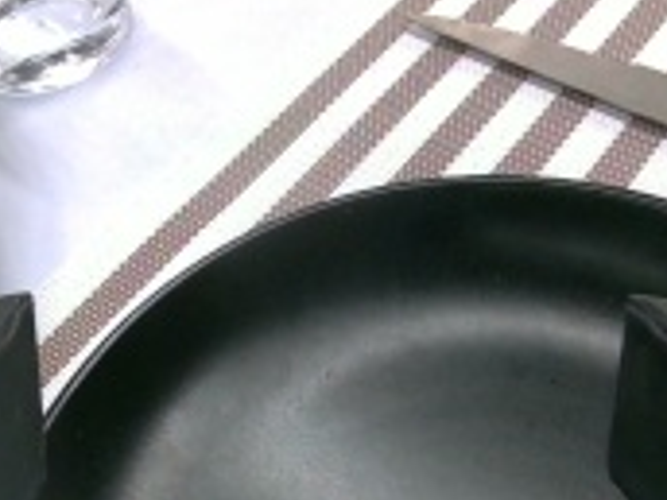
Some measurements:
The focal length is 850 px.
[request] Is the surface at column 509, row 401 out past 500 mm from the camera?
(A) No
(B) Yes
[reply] A
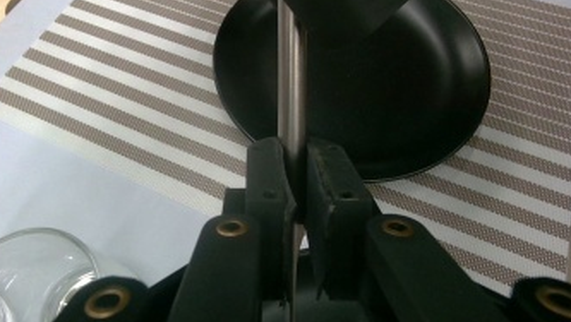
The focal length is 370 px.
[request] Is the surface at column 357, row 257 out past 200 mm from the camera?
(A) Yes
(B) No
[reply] B
